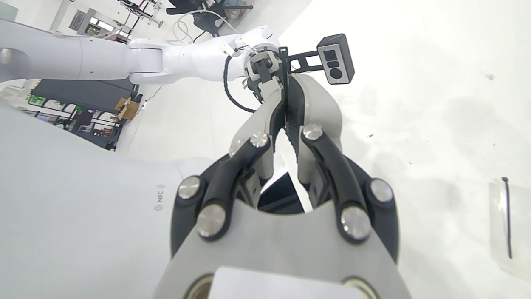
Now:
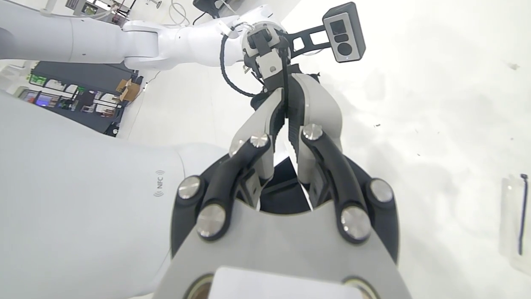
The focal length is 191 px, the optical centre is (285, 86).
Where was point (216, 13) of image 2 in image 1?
[215, 32]
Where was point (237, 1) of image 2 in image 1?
[236, 19]
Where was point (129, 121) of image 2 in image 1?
[127, 139]
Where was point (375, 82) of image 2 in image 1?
[366, 94]
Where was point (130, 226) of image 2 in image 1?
[131, 239]
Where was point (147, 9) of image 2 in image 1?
[149, 29]
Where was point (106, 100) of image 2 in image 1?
[105, 119]
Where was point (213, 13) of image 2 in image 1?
[213, 31]
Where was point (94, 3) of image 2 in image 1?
[97, 24]
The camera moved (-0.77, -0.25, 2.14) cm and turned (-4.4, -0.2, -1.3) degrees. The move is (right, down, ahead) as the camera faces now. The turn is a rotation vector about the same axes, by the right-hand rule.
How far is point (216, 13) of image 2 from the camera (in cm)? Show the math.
In image 1: (215, 32)
Lens distortion: small
Without the rotation = (215, 32) rotated by (4.4, 0.2, 1.3) degrees = (215, 14)
Shift in x = 215 - 216 = -1 px, too small to triangulate
Depth ≈ 251.2 cm
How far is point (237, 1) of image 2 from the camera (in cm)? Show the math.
In image 1: (236, 19)
Lens distortion: small
Without the rotation = (236, 19) rotated by (4.4, 0.2, 1.3) degrees = (237, 1)
Shift in x = 237 - 237 = 0 px, too small to triangulate
Depth ≈ 247.3 cm
